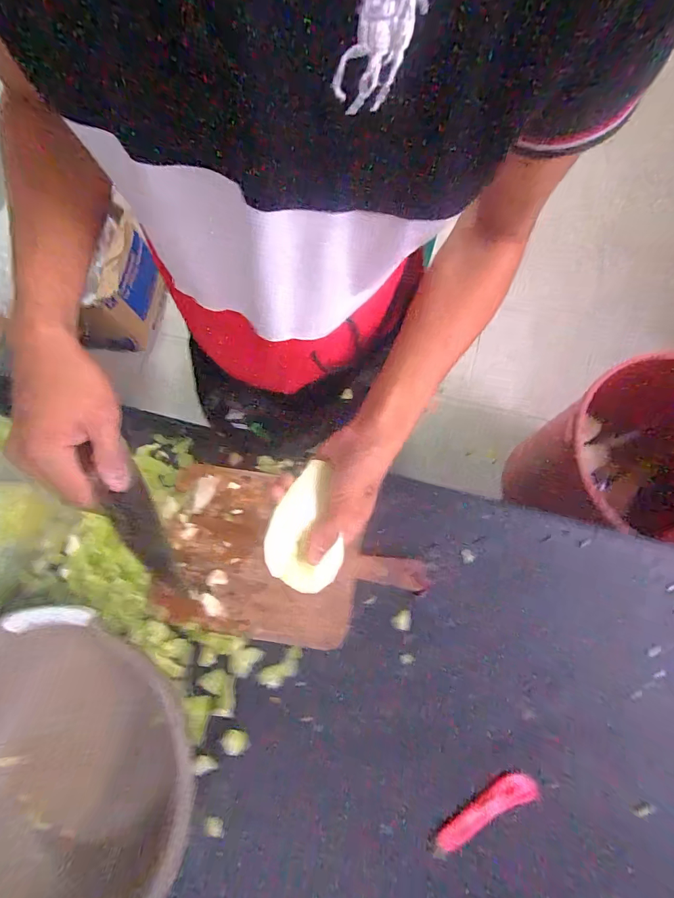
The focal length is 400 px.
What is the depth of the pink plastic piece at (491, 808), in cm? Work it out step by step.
Endpoints: (432, 844), (534, 779)
Actual span ≈ 15.9 cm
Span in pixels = √((534 − 432)² + (844 − 779)²) = 121 px
Depth = focal length × actual span / span in pixels = 400 × 15.9 / 121 = 52.6 cm
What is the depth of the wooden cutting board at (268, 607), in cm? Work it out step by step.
Endpoints: (167, 527), (429, 584)
Actual span ≈ 39.7 cm
Span in pixels = √((429 − 167)² + (584 − 527)²) = 268 px
Depth = focal length × actual span / span in pixels = 400 × 39.7 / 268 = 59.3 cm
